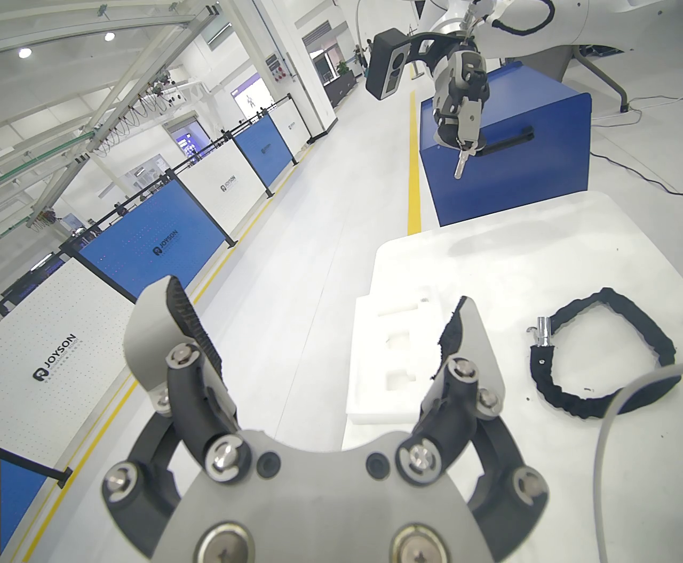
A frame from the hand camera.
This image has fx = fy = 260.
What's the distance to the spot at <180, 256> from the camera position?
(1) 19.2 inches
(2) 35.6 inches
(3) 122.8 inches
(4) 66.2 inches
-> 3
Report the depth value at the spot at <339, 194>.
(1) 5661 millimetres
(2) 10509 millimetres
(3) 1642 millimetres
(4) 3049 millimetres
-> 4
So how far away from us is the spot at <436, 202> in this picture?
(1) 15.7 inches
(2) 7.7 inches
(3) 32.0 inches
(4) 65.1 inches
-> 3
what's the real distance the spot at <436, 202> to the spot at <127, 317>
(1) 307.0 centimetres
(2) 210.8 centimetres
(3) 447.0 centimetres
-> 1
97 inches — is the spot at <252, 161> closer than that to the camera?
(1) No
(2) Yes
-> 1
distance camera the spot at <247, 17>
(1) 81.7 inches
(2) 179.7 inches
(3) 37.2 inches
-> 2
